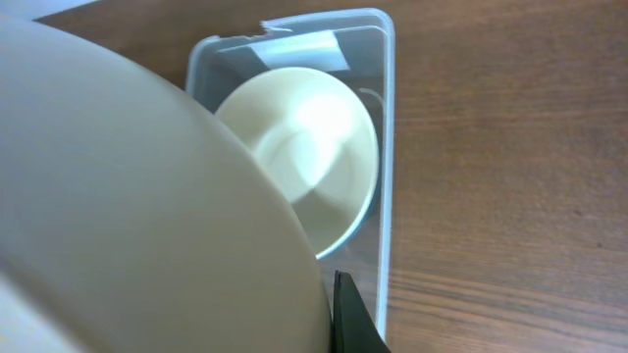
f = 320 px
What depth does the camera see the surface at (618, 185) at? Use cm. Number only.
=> 24.5
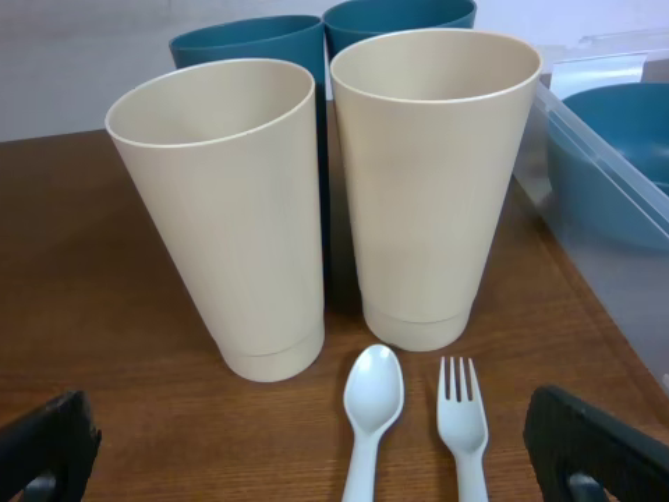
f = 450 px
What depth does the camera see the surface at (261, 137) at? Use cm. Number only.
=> 16.6
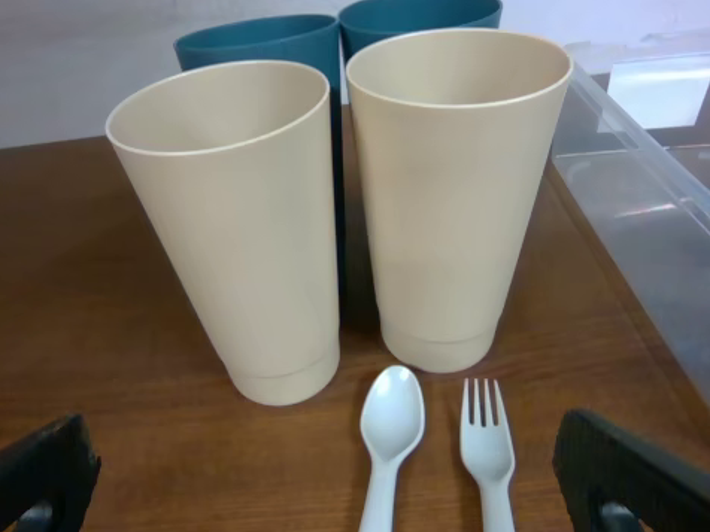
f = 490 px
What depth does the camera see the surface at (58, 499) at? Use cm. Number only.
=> 8.1
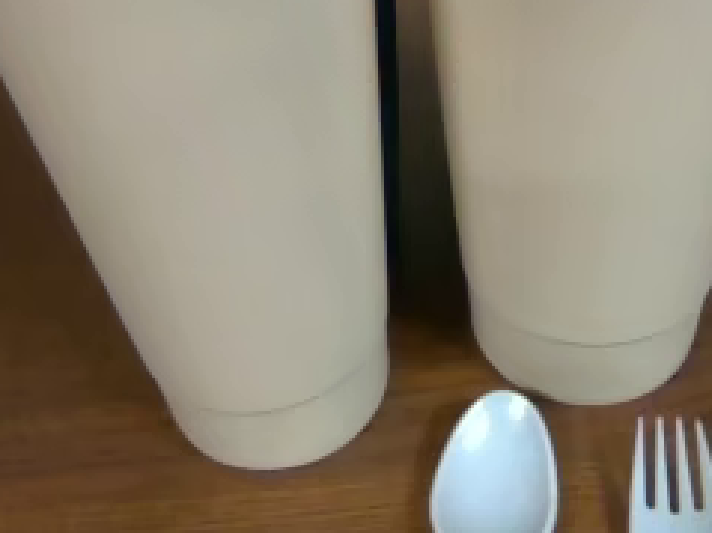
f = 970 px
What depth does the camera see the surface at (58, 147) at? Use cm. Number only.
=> 19.9
